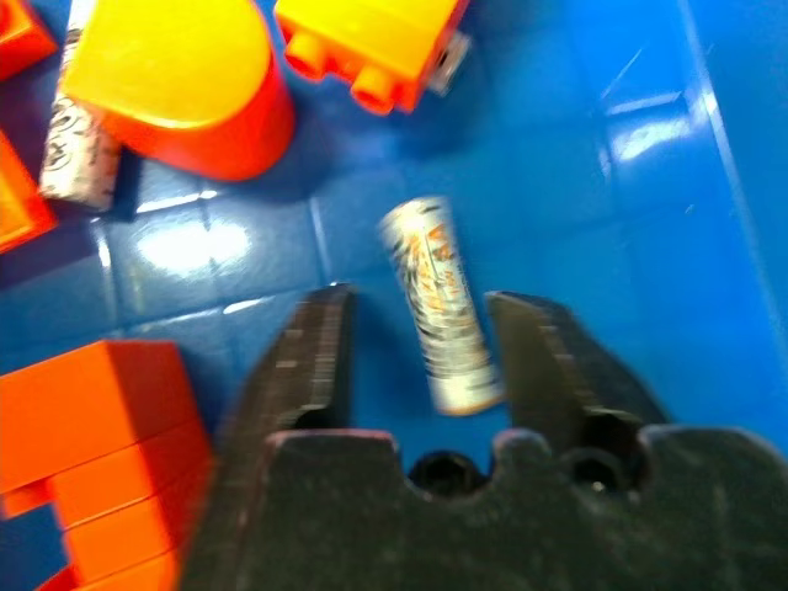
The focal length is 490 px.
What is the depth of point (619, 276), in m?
0.118
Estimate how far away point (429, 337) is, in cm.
10.8
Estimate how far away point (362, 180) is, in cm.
11.7
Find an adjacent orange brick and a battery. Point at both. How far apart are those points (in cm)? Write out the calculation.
Adjacent orange brick: pixel (116, 480), depth ≈ 8.0 cm
Battery: pixel (416, 230), depth ≈ 10.8 cm
Gap across the image ≈ 6.9 cm
Depth gap = 10.8 - 8.0 = 2.8 cm
Straight-line distance = √(gap across the image² + depth gap²) = √(6.9² + 2.8²) = 7.4 cm
